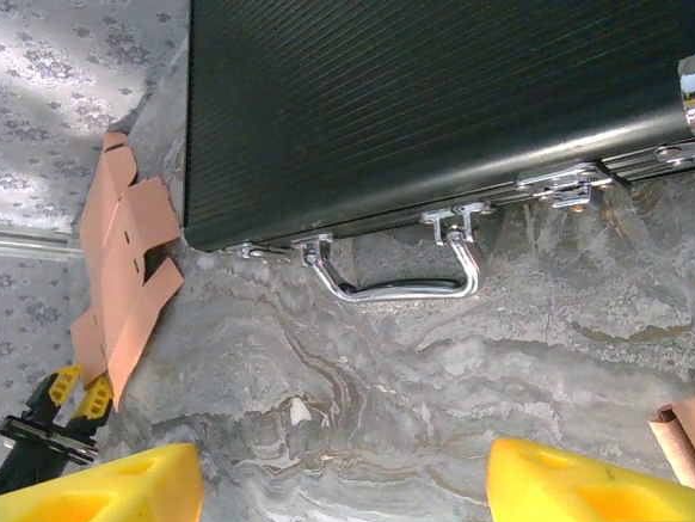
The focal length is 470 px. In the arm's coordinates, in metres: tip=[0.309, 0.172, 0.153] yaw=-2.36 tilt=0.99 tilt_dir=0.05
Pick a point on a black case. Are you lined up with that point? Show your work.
Black case: at (346, 118)
Spot straight below the gripper: (601, 408)
Offset right in the image ≈ -0.066 m
Offset up in the image ≈ 0.123 m
Image right, in the arm's axes = (cos(yaw), sin(yaw)) = (cos(-2.36), sin(-2.36)) = (-0.710, -0.704)
Image up, in the arm's axes = (-sin(yaw), cos(yaw)) = (0.704, -0.710)
Move = offset right × image right + offset up × image up = -0.066 × (-0.710, -0.704) + 0.123 × (0.704, -0.710) = (0.133, -0.041) m
Target = tip + move = (0.309, 0.172) + (0.133, -0.041) = (0.442, 0.131) m
Length of the move = √(0.133² + (-0.041)²) = 0.139 m
Lined up (within 0.02 m)? 0.139 ≥ 0.02, so no
